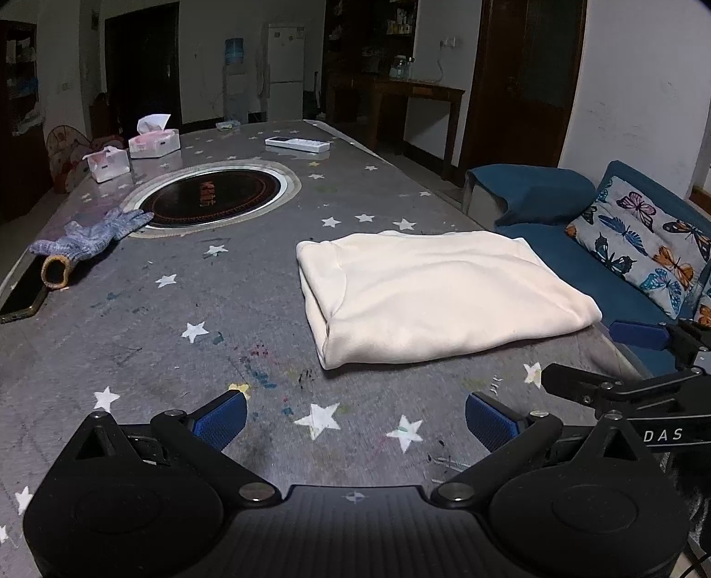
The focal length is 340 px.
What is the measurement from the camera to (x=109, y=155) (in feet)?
1.848

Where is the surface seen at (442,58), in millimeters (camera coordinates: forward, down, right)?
(2228, -1867, 686)

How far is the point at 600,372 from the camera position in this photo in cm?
24.3

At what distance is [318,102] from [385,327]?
186.30 inches

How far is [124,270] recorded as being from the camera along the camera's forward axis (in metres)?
0.319

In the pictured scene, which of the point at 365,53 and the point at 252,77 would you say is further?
the point at 252,77

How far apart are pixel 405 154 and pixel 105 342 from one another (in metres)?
3.215

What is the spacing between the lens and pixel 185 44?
10.613 feet

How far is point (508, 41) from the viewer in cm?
173.0

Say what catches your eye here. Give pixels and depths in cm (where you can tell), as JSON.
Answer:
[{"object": "grey star-patterned table", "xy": [194, 355], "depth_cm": 23.5}, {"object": "white remote", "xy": [297, 144], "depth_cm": 68.3}, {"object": "grey knitted glove", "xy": [86, 238], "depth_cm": 34.1}, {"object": "round dark hotplate", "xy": [217, 197], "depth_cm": 48.9}, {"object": "blue sofa", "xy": [584, 259], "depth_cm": 106.2}, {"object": "phone", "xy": [22, 296]}]

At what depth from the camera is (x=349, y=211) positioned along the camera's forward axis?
1.459ft

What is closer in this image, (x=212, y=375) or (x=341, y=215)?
(x=212, y=375)

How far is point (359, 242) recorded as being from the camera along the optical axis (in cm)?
32.9

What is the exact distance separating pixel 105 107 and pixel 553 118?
15.052ft

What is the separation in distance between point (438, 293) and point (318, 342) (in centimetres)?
10.5

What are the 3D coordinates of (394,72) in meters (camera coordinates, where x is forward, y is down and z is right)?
(2.456, -1.839, 0.326)

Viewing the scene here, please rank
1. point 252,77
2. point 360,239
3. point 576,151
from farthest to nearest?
point 252,77 > point 576,151 > point 360,239

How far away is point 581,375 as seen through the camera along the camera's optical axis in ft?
0.503
